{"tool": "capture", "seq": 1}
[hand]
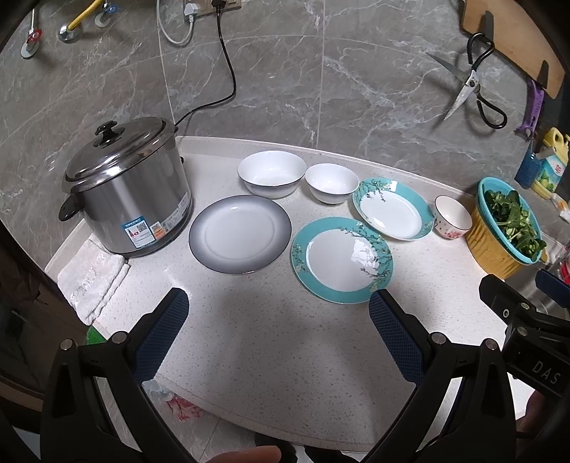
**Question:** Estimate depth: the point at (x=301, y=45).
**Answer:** Approx. 0.309 m

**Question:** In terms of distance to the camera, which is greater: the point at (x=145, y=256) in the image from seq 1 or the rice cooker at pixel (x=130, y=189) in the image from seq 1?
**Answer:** The point at (x=145, y=256) in the image from seq 1

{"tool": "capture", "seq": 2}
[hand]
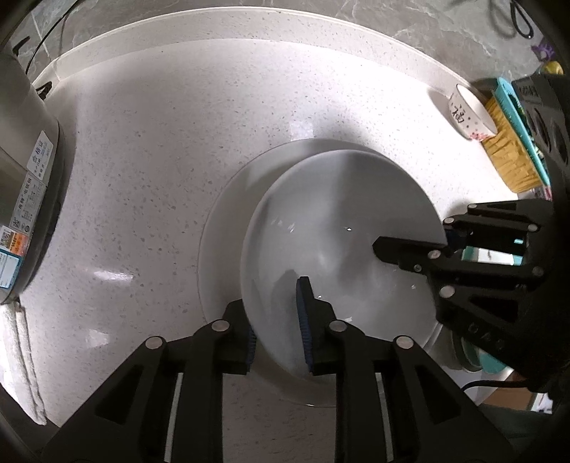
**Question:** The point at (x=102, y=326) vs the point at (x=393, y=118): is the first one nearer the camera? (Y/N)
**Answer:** Y

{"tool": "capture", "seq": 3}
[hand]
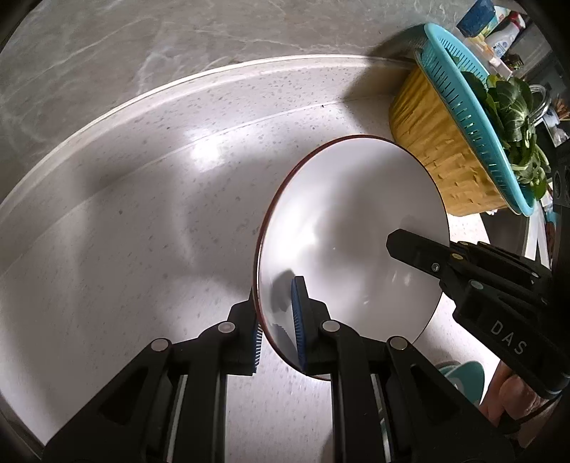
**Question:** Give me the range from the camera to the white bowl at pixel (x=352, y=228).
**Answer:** Approx. 0.152 m

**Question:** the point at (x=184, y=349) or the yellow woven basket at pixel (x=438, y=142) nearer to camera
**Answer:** The point at (x=184, y=349)

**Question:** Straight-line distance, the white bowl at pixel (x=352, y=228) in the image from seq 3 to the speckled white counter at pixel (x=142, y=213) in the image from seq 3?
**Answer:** Approx. 0.211 m

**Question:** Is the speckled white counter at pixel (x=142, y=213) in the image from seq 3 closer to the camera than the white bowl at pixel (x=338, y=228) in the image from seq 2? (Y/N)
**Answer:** N

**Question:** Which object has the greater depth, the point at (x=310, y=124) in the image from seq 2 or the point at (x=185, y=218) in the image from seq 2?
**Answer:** The point at (x=310, y=124) in the image from seq 2

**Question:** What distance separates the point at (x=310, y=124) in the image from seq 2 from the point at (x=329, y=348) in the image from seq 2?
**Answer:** Approx. 0.200 m

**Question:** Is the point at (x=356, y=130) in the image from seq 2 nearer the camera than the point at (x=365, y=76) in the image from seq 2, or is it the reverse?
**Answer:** The point at (x=356, y=130) in the image from seq 2

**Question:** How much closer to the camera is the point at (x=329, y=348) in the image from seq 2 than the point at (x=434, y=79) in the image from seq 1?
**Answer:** 0.193 m

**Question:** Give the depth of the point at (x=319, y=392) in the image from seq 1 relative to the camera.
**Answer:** Approx. 0.216 m

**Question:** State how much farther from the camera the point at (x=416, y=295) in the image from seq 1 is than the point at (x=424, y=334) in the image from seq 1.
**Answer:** Approx. 0.235 m

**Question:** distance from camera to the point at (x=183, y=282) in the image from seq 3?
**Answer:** Approx. 0.202 m

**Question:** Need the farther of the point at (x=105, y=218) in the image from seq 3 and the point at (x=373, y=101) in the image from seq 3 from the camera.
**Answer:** The point at (x=373, y=101) in the image from seq 3

